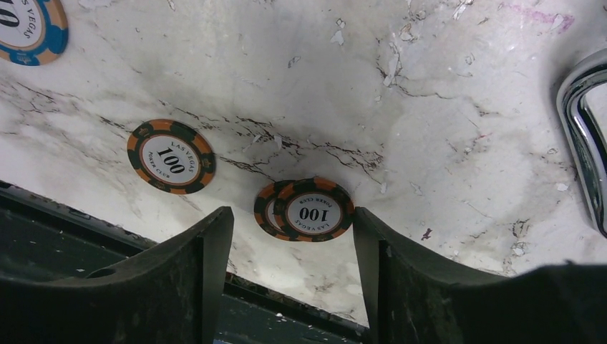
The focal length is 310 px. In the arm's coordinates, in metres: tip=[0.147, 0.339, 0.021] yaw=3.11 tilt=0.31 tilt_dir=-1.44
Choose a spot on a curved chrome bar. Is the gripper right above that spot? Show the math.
Curved chrome bar: at (581, 136)
Spot straight below the gripper: (295, 206)
Error right in the image ≈ 0.114 m
Error up in the image ≈ 0.044 m
Image right, in the arm's axes = (cos(yaw), sin(yaw)) = (cos(3.11), sin(3.11)) = (-1.000, 0.032)
Image up, in the arm's axes = (-sin(yaw), cos(yaw)) = (-0.032, -1.000)
Move = error right × image right + error up × image up = 0.114 × (-1.000, 0.032) + 0.044 × (-0.032, -1.000) = (-0.115, -0.040) m
Goal = tip + move = (0.147, 0.339) + (-0.115, -0.040) = (0.032, 0.299) m
Length of the move = √((-0.115)² + (-0.040)²) = 0.122 m
Lined up (within 0.02 m)? 0.122 ≥ 0.02, so no
